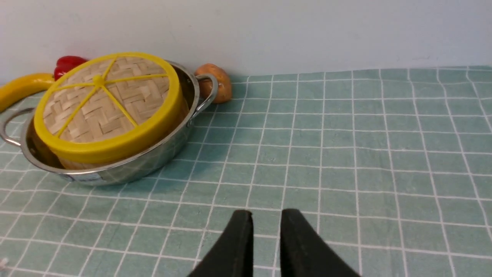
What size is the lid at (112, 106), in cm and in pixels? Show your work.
Physical size ≈ 22.2 cm
Opposite edges: (35, 128), (179, 88)
Size in the image = √((179 - 35)² + (128 - 88)²) = 149 px
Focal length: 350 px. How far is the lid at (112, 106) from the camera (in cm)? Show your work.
Depth = focal length · physical size / size in the image = 350 · 22.2 / 149 = 52.1 cm
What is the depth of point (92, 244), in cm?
46.5
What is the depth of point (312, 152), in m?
0.52
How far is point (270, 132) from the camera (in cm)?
56.7
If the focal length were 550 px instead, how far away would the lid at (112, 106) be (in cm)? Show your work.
Depth = focal length · physical size / size in the image = 550 · 22.2 / 149 = 81.9 cm
